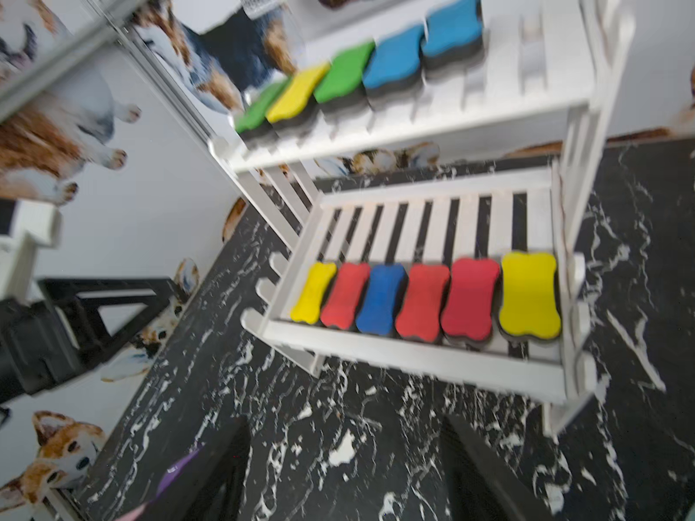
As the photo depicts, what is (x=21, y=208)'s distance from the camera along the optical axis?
0.236 metres

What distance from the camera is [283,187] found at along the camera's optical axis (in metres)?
0.365

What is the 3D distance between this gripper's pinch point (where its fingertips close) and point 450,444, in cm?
3.5

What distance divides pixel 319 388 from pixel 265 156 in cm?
30.5

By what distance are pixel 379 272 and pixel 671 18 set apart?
451mm

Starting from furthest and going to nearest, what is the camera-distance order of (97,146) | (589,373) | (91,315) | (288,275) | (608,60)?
(97,146) → (288,275) → (91,315) → (589,373) → (608,60)

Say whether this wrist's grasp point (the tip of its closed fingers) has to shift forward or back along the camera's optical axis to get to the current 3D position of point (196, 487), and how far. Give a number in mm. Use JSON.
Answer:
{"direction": "back", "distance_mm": 33}

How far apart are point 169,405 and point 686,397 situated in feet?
2.255

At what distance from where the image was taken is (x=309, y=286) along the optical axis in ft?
1.059

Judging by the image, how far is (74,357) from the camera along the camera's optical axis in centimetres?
19.6

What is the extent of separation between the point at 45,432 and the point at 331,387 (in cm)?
54.9

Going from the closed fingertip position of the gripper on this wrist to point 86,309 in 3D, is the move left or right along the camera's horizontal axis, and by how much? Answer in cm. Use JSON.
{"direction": "left", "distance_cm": 19.6}

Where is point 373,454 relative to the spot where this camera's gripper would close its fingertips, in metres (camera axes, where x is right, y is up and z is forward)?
(0.031, -0.163, 0.250)

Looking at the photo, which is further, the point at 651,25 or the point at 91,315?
the point at 651,25

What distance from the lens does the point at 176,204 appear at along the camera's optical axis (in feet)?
2.360

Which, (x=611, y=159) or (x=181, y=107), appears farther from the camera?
(x=181, y=107)

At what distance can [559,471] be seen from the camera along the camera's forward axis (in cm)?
27.4

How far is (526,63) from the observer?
17.8 cm

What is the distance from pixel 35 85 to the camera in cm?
48.3

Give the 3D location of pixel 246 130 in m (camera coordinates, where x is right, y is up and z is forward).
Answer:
(-0.088, 0.105, 0.253)

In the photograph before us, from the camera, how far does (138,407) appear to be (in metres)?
0.546

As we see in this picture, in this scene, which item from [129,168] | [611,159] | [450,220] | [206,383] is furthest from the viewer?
[129,168]

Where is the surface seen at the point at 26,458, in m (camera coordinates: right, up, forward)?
(-0.562, -0.323, 0.501)

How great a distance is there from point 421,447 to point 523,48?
35.3cm

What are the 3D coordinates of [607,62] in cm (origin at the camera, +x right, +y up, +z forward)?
(12.9, 9.1, 14.7)

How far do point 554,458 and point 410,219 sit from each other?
10.36 inches

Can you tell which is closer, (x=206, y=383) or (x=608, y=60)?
(x=608, y=60)
